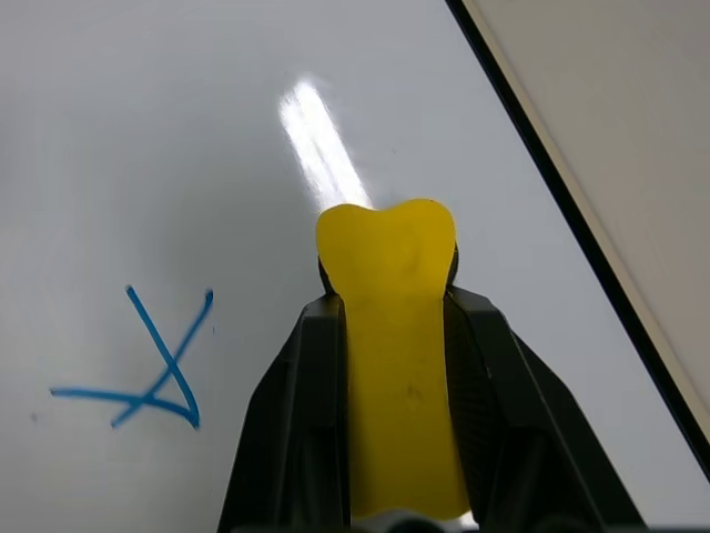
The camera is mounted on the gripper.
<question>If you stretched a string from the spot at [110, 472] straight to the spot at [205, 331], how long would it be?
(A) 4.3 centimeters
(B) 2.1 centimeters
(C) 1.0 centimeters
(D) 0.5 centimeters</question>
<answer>(A) 4.3 centimeters</answer>
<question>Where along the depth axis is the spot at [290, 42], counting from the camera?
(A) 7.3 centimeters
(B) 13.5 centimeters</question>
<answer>(B) 13.5 centimeters</answer>
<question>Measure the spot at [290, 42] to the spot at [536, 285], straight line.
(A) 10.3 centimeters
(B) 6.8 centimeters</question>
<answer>(A) 10.3 centimeters</answer>
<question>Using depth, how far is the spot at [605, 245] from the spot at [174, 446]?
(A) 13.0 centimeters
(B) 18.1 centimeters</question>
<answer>(A) 13.0 centimeters</answer>
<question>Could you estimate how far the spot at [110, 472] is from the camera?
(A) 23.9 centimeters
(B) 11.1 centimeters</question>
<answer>(B) 11.1 centimeters</answer>
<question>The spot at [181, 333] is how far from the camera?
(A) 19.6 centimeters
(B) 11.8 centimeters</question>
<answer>(B) 11.8 centimeters</answer>
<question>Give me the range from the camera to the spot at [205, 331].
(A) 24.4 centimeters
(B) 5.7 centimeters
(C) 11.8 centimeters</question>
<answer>(C) 11.8 centimeters</answer>
